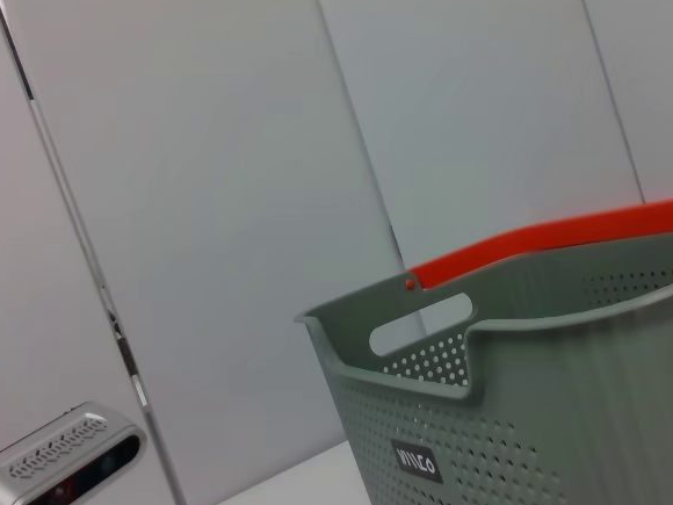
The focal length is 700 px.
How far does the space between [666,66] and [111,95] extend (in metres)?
0.576

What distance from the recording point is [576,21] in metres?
0.579

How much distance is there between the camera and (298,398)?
864mm

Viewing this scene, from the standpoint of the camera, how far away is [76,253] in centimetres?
78.5

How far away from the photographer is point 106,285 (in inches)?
31.28

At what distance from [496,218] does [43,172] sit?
491 millimetres

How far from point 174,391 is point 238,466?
0.384 ft

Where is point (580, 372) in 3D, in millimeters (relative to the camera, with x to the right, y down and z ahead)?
(101, 50, 293)

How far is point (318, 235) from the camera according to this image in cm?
88.4

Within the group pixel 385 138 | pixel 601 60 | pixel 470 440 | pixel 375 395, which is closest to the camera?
pixel 470 440

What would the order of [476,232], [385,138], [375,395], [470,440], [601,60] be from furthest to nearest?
[385,138]
[476,232]
[601,60]
[375,395]
[470,440]

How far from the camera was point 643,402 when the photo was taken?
0.943ft

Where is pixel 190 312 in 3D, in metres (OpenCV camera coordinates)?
(-0.170, 0.070, 0.825)

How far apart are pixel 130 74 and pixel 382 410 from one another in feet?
1.752

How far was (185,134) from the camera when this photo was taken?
83.1cm

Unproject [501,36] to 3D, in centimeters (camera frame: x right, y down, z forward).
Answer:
(15.4, -20.1, 65.4)

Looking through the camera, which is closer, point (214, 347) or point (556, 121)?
point (556, 121)

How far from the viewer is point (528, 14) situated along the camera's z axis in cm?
62.1

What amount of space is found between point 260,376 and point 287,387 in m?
0.036

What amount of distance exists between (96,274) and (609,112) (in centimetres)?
55.4

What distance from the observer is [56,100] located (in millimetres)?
784

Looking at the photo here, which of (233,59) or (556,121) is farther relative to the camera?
(233,59)

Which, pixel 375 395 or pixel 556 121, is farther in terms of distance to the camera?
pixel 556 121
